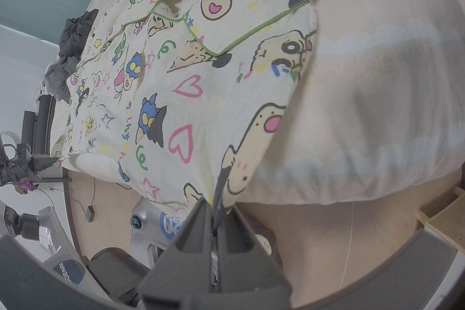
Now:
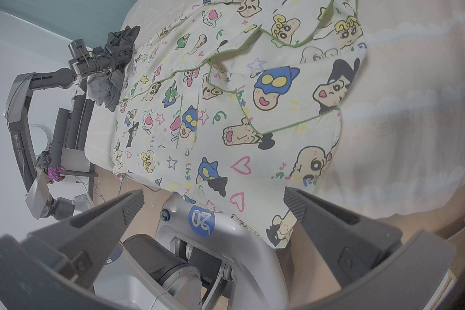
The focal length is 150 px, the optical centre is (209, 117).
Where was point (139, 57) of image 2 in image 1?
[95, 31]
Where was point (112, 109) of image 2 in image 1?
[68, 92]
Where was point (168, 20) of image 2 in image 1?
out of view
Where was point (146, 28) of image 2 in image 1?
[106, 4]
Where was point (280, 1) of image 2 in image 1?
out of view
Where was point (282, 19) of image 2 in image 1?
out of view
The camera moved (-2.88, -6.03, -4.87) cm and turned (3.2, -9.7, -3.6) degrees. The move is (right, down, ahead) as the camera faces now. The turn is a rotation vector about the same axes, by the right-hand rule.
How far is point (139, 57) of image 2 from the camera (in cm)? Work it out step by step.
Match in image 1: (95, 31)
Lens distortion: too large to triangulate
Depth by eye ≈ 48.2 cm
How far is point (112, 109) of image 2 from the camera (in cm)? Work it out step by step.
Match in image 1: (68, 92)
Lens distortion: too large to triangulate
Depth by eye ≈ 52.8 cm
